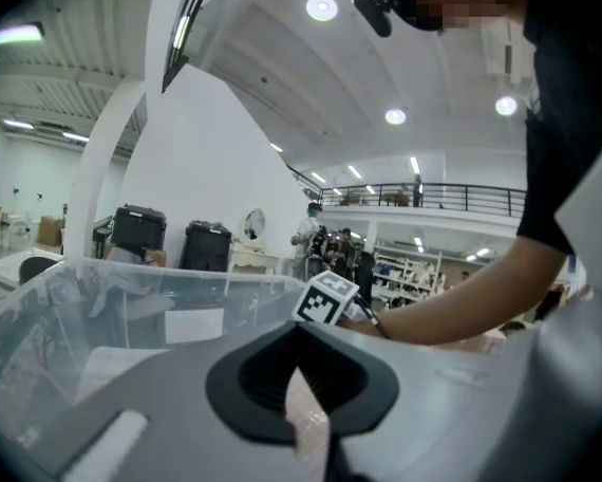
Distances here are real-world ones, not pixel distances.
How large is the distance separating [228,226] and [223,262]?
35.94 inches

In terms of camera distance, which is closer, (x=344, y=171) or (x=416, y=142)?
(x=416, y=142)

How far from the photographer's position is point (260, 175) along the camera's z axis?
2.898 metres

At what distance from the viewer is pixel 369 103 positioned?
407.7 centimetres

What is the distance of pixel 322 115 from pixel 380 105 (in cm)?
213.2

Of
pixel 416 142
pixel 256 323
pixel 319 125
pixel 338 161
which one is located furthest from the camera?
pixel 338 161

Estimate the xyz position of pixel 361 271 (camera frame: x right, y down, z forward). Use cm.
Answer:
(60.1, 29.6, 150.5)

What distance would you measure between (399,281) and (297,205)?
11.975 ft

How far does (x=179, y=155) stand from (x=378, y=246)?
5.899m

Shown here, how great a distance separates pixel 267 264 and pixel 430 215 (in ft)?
14.759

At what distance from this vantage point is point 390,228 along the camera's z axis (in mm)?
5042

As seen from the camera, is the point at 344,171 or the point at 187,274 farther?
the point at 344,171

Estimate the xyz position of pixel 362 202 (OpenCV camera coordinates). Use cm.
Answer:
(235.2, -146.4, 575.9)

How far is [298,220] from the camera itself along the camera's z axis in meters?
3.806

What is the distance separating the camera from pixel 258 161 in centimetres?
280.7

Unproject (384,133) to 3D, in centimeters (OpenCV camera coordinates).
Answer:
(323.4, -407.5, 501.0)

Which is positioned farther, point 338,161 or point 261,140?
point 338,161

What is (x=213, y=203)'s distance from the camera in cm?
234.2

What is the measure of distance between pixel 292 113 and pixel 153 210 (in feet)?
20.068

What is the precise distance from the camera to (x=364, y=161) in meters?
6.608

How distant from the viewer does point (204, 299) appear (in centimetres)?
35.2

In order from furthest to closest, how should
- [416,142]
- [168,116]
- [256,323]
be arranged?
[416,142] → [168,116] → [256,323]

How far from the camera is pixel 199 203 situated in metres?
2.171
